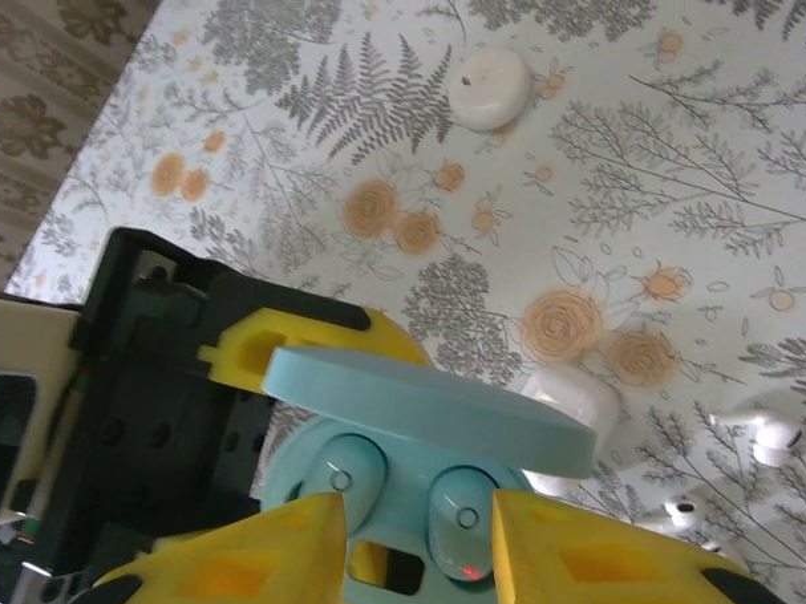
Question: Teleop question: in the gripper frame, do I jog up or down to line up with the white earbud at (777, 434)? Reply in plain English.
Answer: Move down.

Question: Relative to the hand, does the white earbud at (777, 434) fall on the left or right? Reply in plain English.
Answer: Right!

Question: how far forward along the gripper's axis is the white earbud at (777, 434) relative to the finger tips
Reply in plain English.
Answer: Close to 9.8 cm.

